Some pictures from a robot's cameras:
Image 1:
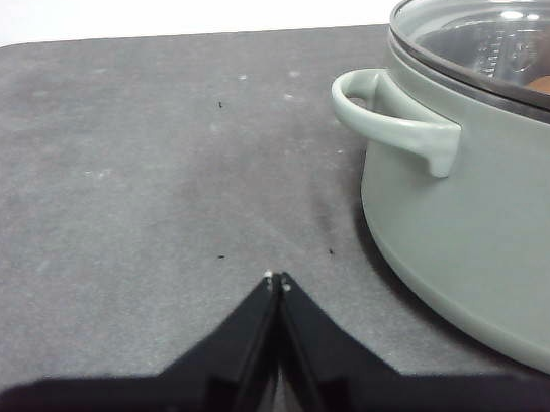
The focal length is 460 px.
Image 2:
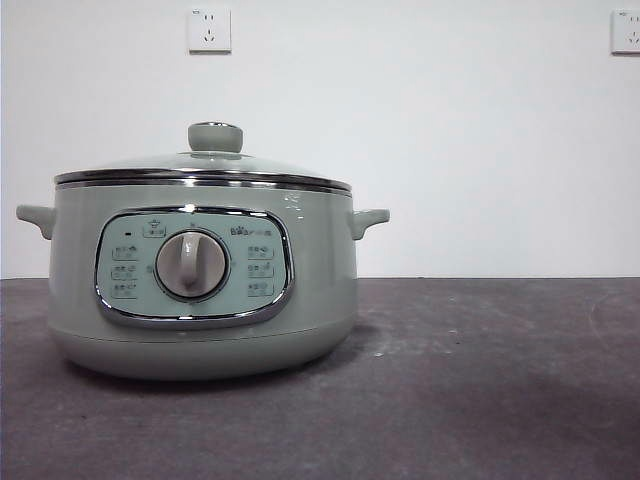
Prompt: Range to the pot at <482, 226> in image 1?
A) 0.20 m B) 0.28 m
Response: A)

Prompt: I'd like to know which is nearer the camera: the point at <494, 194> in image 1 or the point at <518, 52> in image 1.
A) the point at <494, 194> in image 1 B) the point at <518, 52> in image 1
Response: A)

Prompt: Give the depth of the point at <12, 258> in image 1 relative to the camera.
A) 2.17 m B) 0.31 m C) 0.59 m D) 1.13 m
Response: B)

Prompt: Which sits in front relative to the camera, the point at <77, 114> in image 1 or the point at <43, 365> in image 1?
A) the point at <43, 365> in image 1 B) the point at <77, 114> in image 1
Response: A)

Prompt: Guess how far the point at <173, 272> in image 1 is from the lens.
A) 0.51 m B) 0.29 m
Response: B)

